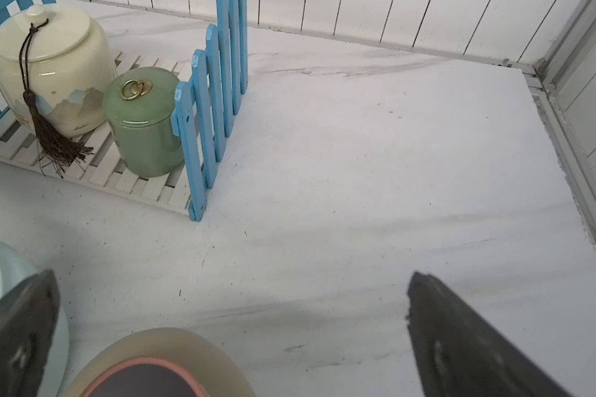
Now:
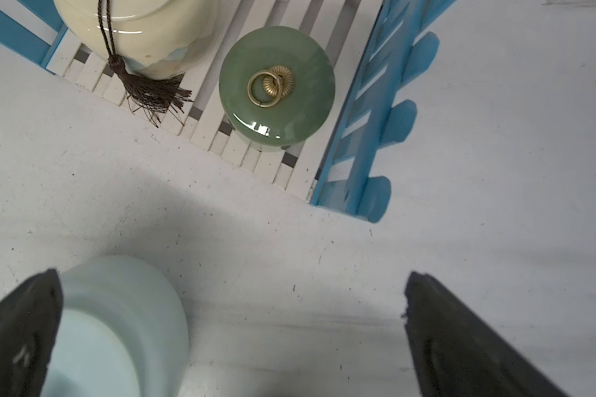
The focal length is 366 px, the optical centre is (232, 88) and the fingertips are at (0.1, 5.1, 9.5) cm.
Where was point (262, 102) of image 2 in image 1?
[129, 97]
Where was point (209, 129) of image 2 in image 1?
[105, 171]
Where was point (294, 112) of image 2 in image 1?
[152, 101]
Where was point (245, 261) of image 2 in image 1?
[135, 277]
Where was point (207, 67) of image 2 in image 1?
[106, 134]
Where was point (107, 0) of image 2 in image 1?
[26, 49]
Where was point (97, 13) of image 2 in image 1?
[18, 56]
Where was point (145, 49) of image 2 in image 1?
[52, 86]
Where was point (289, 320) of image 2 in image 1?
[175, 323]
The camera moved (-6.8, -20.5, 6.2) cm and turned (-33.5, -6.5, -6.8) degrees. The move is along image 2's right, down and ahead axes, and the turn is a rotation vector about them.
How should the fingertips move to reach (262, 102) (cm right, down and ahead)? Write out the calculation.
Match in image 1: (129, 97)
Lens distortion: small
Without the rotation = (129, 97) rotated by (33.5, 6.5, 6.8) degrees = (173, -151)
Shift in y = -151 - 102 = -253 px
Pixels from centre = -151 - 88 = -239 px
Depth = (focal length * move down - pixels from centre * move ahead) / shift = (366 * (-20.5) - (-239) * 6.2) / (-253) = (-7503 - (-1481.8)) / (-253) = -6021.2 / (-253) = 23.8 cm
Right of the camera = (x - centre x) * depth / focal length = (262 - 232) * 23.8 / 366 = 2.0 cm
Down from the camera = (y - centre y) * depth / focal length = (102 - 88) * 23.8 / 366 = 0.9 cm
Offset = (right, down, depth) - fingertips = (2.0, 0.9, 23.8) - (0.1, 5.1, 9.5) = (1.9, -4.2, 14.3) cm
Between the fingers? no
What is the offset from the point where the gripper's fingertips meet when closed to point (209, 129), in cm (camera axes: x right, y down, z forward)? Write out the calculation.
Match in image 1: (105, 171)
Lens distortion: small
Without the rotation = (105, 171) rotated by (33.5, 6.5, 6.8) degrees = (150, -63)
Shift in y = -63 - 129 = -192 px
Pixels from centre = -63 - 88 = -151 px
Depth = (focal length * move down - pixels from centre * move ahead) / shift = (366 * (-20.5) - (-151) * 6.2) / (-192) = (-7503 - (-936.2)) / (-192) = -6566.8 / (-192) = 34.2 cm
Right of the camera: about -2.2 cm
Down from the camera: about 3.5 cm
Offset = (right, down, depth) - fingertips = (-2.2, 3.5, 34.2) - (0.1, 5.1, 9.5) = (-2.3, -1.6, 24.7) cm
Between the fingers? no
